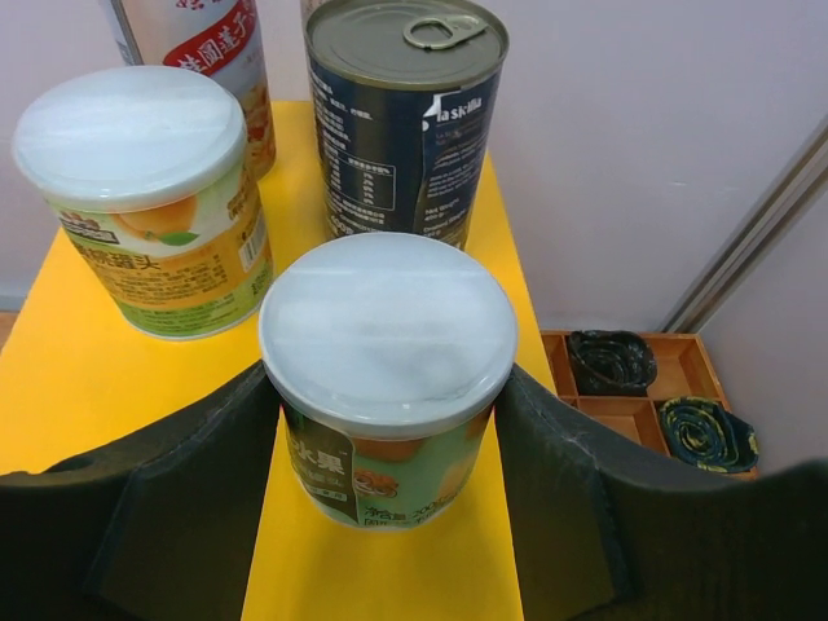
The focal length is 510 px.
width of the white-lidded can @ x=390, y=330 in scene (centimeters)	5.8
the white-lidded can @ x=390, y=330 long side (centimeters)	8.6
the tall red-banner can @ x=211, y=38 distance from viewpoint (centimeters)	21.9
